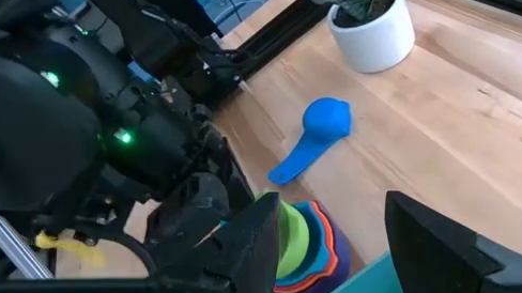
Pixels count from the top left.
1. Fingertips: closer than 20 cm to the plant near (375,27)? If something is missing from the image, reply none.
no
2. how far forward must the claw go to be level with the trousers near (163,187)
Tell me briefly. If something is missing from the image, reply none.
none
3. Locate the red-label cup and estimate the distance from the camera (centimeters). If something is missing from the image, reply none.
none
